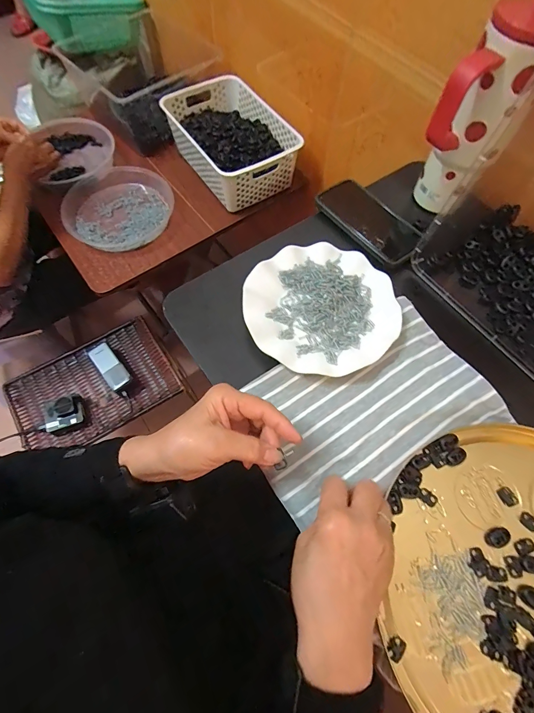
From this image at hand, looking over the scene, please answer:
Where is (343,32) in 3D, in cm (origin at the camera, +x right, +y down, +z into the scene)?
(12.8, -53.9, 56.5)

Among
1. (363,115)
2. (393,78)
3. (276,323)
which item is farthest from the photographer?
(363,115)

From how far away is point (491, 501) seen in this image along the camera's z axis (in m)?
0.341

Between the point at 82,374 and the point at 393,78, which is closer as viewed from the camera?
the point at 393,78

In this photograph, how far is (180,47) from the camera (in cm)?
102.9

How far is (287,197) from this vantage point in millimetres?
845

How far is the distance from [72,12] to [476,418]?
4.830ft

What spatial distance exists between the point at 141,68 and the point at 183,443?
135.5 cm

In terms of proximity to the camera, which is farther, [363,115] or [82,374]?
[82,374]

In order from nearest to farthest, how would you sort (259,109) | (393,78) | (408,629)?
(408,629), (393,78), (259,109)

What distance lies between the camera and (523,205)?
1.539 ft

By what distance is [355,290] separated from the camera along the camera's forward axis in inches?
17.04

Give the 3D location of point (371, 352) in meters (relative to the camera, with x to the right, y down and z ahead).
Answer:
(0.121, -0.004, 0.391)

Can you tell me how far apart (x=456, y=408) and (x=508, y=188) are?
1.053 feet

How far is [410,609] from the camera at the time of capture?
0.995 feet

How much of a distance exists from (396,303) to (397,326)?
1.36 inches

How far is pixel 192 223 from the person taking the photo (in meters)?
0.737

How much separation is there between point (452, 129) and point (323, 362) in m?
0.324

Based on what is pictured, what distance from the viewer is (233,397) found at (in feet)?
0.978

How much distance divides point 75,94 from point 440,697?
160.9 centimetres

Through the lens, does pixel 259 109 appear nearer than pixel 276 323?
No

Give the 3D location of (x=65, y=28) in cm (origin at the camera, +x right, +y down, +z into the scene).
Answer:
(-60.7, -98.8, 102.4)

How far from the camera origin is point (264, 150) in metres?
0.782
